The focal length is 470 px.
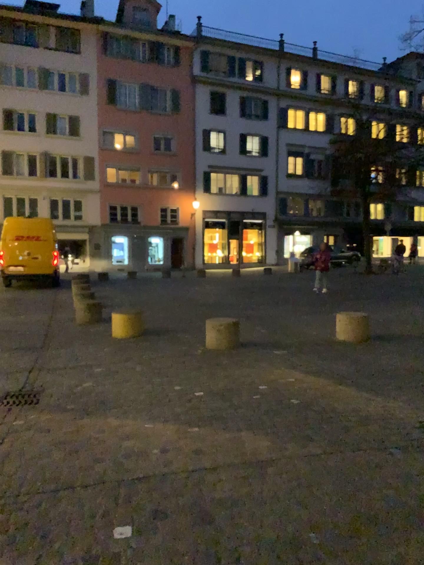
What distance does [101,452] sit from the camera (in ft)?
10.6

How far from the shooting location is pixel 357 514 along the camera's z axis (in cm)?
243

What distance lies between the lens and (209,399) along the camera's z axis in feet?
14.2

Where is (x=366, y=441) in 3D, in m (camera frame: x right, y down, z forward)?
(1.12, 1.19, 3.40)

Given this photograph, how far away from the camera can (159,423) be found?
148 inches

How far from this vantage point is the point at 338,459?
10.1ft

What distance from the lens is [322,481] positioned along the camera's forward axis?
9.10 feet

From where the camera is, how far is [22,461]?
3143mm

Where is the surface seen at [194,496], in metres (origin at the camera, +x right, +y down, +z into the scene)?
(-0.09, 1.22, 2.61)

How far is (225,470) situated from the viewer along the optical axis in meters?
2.93

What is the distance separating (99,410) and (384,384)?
2.88 meters

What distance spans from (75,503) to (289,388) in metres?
2.57

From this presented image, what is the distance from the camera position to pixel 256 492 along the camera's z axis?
8.70 ft

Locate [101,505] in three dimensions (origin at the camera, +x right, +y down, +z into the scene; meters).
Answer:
(-0.59, 1.24, 2.54)
